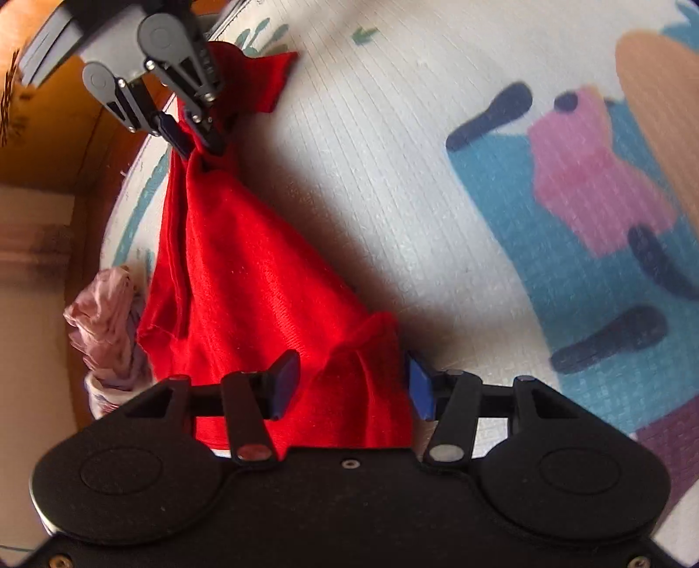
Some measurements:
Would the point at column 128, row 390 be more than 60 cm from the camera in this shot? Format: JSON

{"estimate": false}

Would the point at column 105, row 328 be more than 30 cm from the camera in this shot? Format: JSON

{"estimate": true}

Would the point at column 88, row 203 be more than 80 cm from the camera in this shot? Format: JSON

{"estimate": true}

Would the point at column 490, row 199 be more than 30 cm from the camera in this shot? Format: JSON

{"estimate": false}

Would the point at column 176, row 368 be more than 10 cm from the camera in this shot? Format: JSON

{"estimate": true}

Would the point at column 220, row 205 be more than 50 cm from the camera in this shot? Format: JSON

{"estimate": false}

